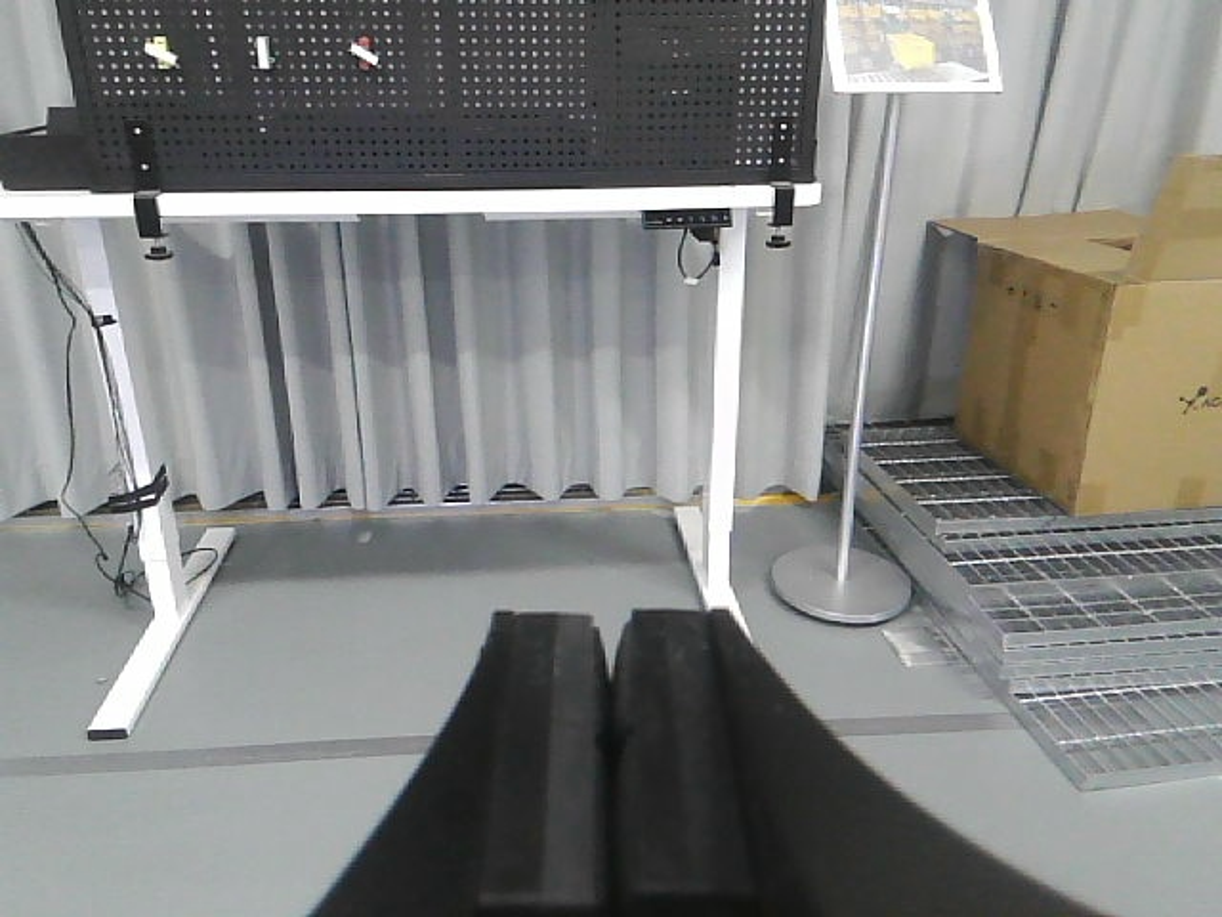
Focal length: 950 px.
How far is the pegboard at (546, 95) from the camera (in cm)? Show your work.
True size ≈ 97.6 cm
Opposite edges: (77, 95), (816, 95)
Size in the image = 816 − 77 = 739 px
Distance = focal length × true size / size in the image = 950 × 97.6 / 739 = 125.5 cm
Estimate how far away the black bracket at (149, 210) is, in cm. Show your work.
True size ≈ 18.0 cm
Opposite edges: (137, 121), (157, 261)
Size in the image = √((157 − 137)² + (261 − 121)²) = 141 px
Distance = focal length × true size / size in the image = 950 × 18.0 / 141 = 121.3 cm
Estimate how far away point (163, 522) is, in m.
1.732
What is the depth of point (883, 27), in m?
1.503
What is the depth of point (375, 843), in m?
0.078
